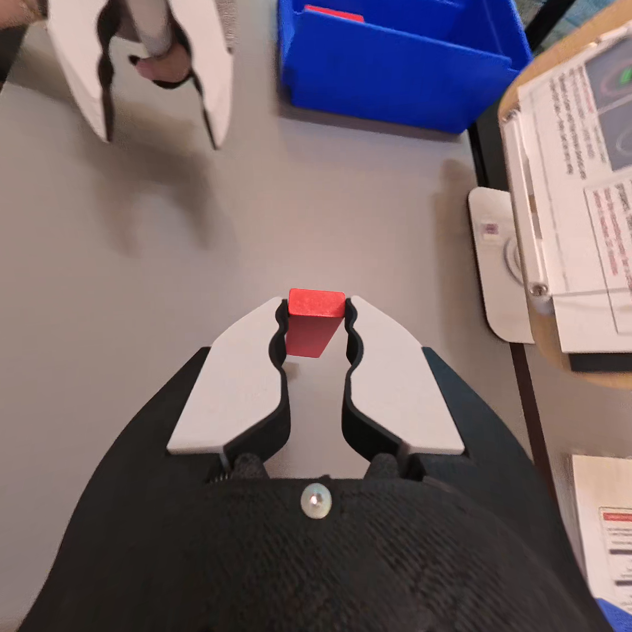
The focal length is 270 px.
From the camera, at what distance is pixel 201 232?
0.927ft

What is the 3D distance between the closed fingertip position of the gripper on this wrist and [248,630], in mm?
120

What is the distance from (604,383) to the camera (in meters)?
0.194

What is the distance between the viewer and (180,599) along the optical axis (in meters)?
0.039

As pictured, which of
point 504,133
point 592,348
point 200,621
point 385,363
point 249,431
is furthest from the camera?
point 504,133

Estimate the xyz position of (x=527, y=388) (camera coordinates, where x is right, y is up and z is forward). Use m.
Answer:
(0.251, -0.086, 0.315)

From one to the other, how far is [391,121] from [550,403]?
1.400 ft

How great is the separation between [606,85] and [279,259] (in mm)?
328

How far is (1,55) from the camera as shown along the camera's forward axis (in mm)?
322

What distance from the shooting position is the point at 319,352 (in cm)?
19.7

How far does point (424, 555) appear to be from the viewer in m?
0.043

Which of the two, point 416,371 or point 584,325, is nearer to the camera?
point 416,371

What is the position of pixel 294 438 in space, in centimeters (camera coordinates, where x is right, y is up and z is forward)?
(-2.0, -11.5, 24.7)

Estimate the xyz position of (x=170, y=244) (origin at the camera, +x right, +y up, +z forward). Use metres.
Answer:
(-0.150, 0.073, 0.272)

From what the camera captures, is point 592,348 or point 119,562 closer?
point 119,562

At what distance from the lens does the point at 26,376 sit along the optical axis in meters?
0.218

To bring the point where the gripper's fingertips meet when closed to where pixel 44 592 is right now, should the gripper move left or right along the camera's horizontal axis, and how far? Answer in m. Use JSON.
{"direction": "left", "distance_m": 0.044}

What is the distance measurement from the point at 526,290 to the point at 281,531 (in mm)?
279

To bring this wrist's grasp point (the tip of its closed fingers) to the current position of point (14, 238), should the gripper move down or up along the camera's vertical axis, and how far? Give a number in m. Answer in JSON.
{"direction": "up", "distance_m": 0.064}

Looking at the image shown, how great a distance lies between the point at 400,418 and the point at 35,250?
0.342 metres

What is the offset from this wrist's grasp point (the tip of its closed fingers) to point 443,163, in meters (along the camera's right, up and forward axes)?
(0.185, 0.215, 0.242)

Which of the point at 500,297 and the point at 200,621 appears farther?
the point at 500,297

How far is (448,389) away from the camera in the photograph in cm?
7.8

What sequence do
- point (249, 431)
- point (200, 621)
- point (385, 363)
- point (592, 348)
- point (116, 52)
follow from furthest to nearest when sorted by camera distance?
point (116, 52), point (592, 348), point (385, 363), point (249, 431), point (200, 621)

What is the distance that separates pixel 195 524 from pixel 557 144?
0.368m

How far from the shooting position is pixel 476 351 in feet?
1.031

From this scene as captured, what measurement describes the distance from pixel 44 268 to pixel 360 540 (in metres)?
0.332
